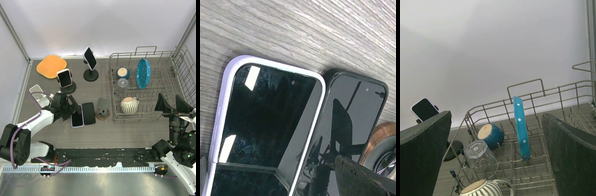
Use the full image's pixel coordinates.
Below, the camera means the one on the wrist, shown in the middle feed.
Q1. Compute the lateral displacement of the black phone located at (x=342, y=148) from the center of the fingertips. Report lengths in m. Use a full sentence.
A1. Centering the tool tip on the black phone located at (x=342, y=148) calls for a sideways translation of 0.065 metres right.

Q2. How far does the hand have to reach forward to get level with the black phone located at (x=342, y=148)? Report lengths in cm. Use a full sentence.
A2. The axial distance from the jaws to the black phone located at (x=342, y=148) is 3.9 centimetres.

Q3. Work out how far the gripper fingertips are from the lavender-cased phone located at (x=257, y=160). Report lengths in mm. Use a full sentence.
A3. Right now, the lavender-cased phone located at (x=257, y=160) is 16 millimetres from the gripper tips.

